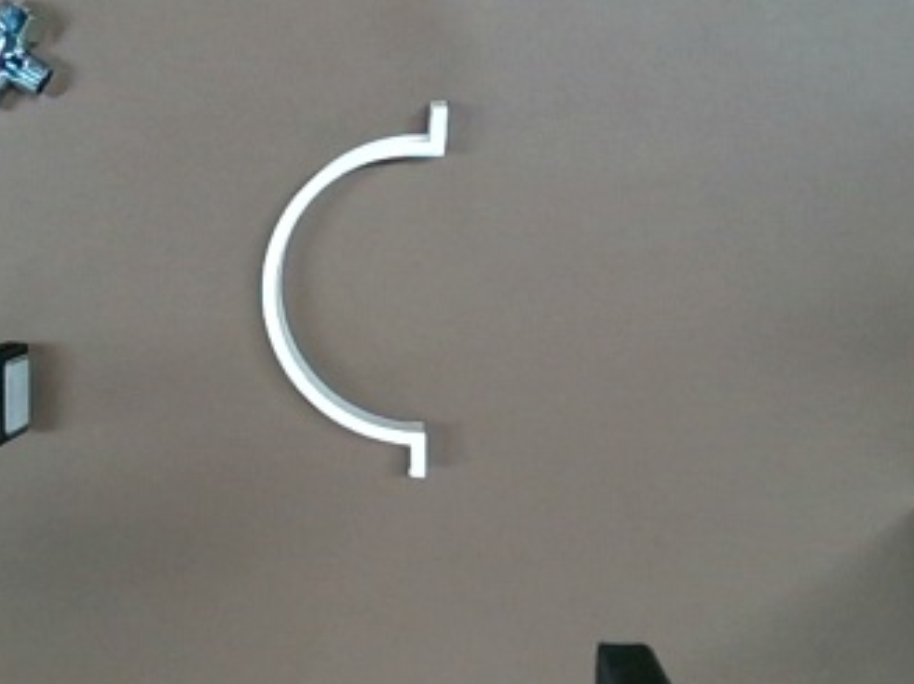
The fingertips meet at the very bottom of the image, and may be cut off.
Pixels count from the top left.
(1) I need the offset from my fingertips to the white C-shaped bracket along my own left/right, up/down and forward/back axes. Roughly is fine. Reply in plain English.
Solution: The hand-frame displacement from the fingertips to the white C-shaped bracket is 5 cm right, 9 cm up and 40 cm forward.
